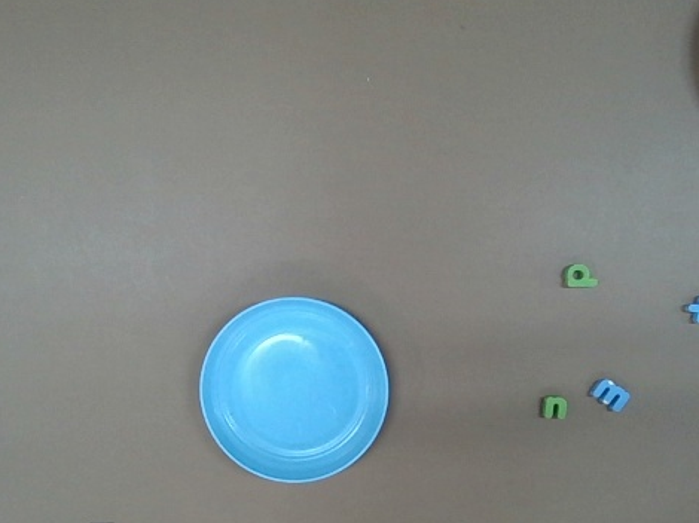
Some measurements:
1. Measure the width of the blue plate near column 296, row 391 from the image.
7.9 inches.
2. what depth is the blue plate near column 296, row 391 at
24.8 inches.
